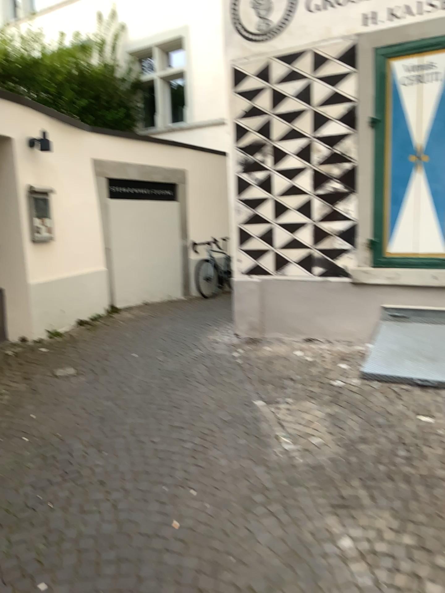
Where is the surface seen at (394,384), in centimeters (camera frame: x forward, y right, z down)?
(378, 130, 69)

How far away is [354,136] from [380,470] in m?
3.00

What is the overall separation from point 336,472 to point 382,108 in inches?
125

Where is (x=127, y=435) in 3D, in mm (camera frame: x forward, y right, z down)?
(3201, -621, 912)

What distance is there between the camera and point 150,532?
226 centimetres

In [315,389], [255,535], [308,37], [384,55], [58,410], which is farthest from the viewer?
[308,37]

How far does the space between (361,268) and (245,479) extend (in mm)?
2592

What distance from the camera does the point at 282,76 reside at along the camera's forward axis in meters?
4.86

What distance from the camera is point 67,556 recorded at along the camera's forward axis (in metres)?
2.10

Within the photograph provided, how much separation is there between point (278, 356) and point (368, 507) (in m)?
2.34

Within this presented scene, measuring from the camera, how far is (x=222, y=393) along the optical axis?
392cm

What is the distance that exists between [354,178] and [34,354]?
3501mm

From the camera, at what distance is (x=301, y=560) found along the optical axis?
2.12m

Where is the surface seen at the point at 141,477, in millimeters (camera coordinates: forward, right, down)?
(2713, -450, 1002)

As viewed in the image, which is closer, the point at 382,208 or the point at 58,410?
the point at 58,410

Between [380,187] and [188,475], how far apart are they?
10.1 feet

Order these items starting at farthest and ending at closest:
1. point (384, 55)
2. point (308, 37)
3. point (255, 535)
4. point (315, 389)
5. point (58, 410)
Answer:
1. point (308, 37)
2. point (384, 55)
3. point (315, 389)
4. point (58, 410)
5. point (255, 535)

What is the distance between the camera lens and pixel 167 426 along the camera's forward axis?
3.35 meters

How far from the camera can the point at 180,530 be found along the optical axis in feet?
7.49

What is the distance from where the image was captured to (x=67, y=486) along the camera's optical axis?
8.56 feet

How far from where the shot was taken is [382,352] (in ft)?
13.6

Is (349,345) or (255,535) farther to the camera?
(349,345)
